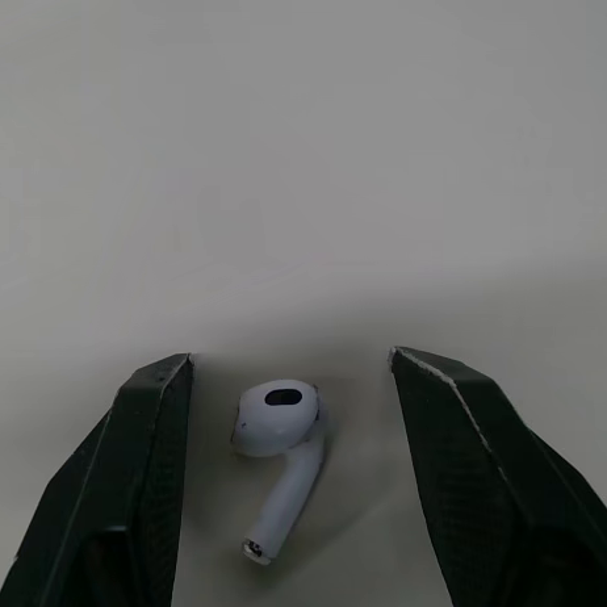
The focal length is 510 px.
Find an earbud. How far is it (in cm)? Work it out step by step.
Location: (283, 419)
Opposite edges: (267, 564), (284, 380)
Span in the image = √((284 − 267)² + (564 − 380)²) = 185 px
True span ≈ 3.2 cm
Depth = focal length × true span ÷ span in the image = 510 × 3.2 ÷ 185 = 8.8 cm
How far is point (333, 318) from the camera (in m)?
0.107
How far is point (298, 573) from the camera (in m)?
0.091
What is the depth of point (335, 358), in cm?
10.4
